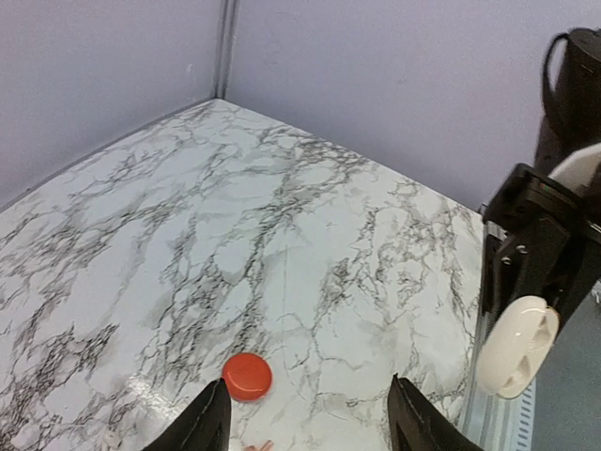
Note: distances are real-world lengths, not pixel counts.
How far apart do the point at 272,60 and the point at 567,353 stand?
34.16 inches

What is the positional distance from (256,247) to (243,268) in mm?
41

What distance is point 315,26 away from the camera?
1.961 feet

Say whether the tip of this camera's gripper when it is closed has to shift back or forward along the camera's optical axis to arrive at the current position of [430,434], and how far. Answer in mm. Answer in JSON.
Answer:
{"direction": "back", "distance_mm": 34}

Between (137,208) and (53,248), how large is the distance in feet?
0.458

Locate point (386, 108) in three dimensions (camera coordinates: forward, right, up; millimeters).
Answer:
(641, 174, 269)

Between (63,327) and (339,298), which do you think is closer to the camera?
(63,327)

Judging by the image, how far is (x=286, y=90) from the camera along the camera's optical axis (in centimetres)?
72.0

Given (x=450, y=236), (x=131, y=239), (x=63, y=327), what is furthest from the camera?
(x=450, y=236)

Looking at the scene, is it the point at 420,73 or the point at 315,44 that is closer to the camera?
the point at 420,73

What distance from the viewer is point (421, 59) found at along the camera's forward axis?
546mm

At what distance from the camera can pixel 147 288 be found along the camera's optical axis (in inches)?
13.27

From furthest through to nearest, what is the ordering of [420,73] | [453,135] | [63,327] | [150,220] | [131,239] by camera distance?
1. [453,135]
2. [420,73]
3. [150,220]
4. [131,239]
5. [63,327]

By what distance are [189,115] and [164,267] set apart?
436 mm

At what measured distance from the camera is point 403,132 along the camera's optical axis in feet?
2.140

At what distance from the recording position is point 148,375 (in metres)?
0.268

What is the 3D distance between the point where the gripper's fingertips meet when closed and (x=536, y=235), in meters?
0.148

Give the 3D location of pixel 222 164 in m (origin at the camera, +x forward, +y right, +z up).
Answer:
(0.539, -0.149, 0.119)

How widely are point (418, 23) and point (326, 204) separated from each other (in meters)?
0.410

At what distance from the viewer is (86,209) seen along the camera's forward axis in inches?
15.71

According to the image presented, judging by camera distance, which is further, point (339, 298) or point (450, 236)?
point (450, 236)

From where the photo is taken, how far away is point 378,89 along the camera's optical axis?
623mm

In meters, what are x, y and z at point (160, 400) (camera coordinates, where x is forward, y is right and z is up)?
(0.253, -0.140, -0.162)

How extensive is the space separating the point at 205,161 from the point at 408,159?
43.8 centimetres

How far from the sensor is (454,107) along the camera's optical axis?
1.871ft

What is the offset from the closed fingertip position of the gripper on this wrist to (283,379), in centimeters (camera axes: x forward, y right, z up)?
(20.7, -2.5, -9.6)

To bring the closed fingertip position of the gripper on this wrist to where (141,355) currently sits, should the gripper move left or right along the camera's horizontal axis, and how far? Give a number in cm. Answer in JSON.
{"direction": "left", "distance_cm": 17.1}
